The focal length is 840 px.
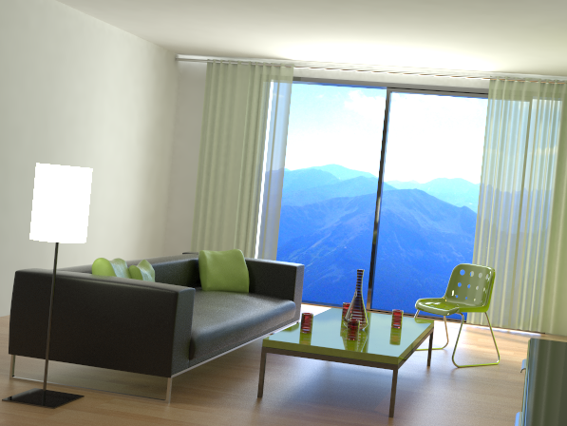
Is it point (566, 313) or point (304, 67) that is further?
point (304, 67)

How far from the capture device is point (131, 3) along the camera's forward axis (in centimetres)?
705

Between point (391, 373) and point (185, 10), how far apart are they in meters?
3.44

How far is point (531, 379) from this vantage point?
3.20 metres

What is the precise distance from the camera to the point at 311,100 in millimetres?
15177

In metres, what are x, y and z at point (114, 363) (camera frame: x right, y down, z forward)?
(-0.93, 0.84, 4.77)

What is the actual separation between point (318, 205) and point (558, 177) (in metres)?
7.25

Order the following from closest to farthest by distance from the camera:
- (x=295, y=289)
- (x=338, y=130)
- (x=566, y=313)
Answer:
(x=295, y=289) < (x=566, y=313) < (x=338, y=130)

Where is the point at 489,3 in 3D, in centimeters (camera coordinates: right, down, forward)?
(142, -144, 570)

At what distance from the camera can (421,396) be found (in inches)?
208

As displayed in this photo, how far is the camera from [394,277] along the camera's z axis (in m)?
15.2

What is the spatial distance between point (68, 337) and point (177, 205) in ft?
16.2

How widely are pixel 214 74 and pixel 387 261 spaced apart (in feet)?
22.2

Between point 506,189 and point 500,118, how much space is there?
74 centimetres

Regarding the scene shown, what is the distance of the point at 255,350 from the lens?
6.40 m

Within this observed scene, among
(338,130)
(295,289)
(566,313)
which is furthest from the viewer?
(338,130)

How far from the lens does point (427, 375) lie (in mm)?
5977

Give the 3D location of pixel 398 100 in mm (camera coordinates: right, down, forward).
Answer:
(2078, -2036, 15113)

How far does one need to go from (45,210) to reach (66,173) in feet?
0.72

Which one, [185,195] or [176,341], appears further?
[185,195]

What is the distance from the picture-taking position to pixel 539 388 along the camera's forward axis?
305 cm

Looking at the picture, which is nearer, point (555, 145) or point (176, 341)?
point (176, 341)

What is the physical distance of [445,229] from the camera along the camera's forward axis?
14935 mm
